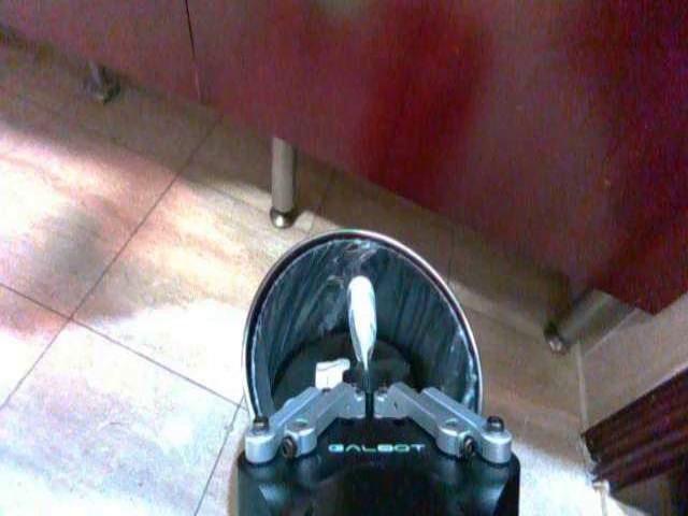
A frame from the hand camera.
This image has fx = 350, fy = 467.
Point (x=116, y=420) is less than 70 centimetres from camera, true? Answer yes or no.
Yes
